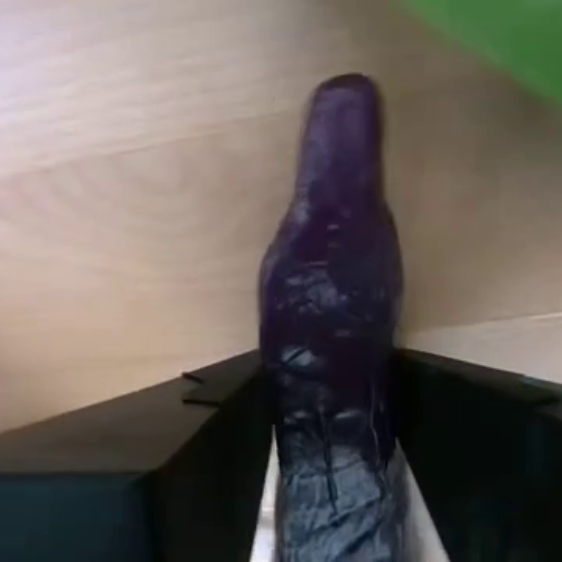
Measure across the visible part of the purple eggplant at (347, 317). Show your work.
Physical span ≈ 2.4 cm
Endpoints: (261, 318), (397, 317)
Span in the image = √((397 - 261)² + (318 - 317)²) = 136 px
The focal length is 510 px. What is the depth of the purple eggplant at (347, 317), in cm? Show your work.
Distance = focal length × physical span / span in the image = 510 × 2.4 / 136 = 9.0 cm
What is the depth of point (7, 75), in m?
0.095
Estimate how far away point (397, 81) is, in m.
0.088
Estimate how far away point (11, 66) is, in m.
0.095
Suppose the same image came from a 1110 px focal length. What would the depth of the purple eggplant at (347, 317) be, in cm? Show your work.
Distance = focal length × physical span / span in the image = 1110 × 2.4 / 136 = 19.6 cm
